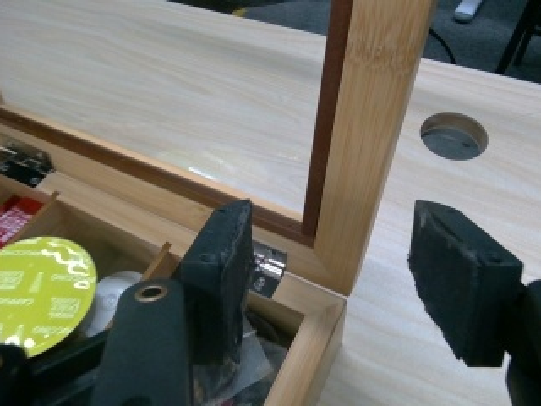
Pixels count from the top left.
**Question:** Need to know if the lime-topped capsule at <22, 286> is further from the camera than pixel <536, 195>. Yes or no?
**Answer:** No.

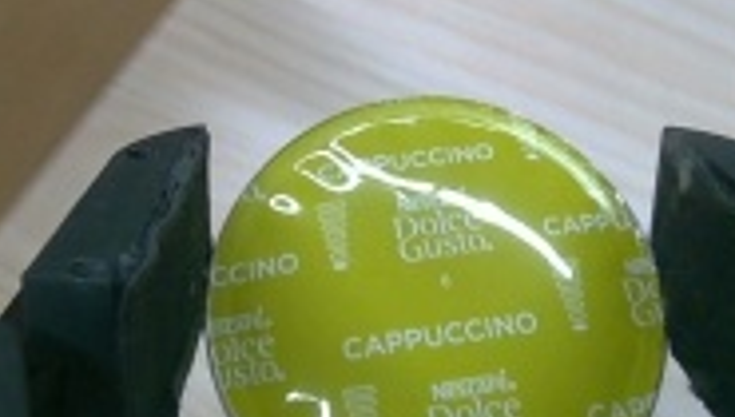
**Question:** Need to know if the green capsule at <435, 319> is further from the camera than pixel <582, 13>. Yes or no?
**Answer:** No.

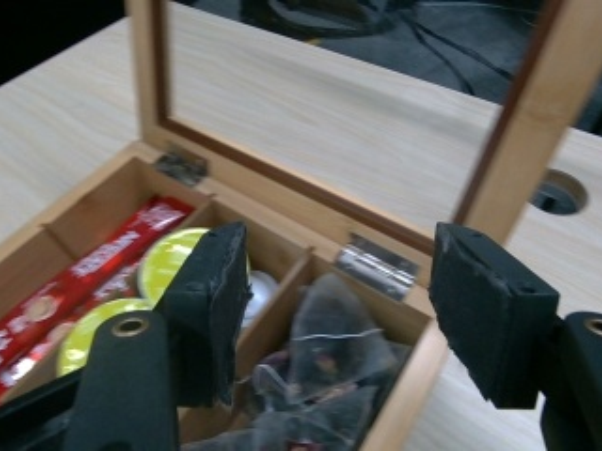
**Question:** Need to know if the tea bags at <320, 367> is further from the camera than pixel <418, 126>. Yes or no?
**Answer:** No.

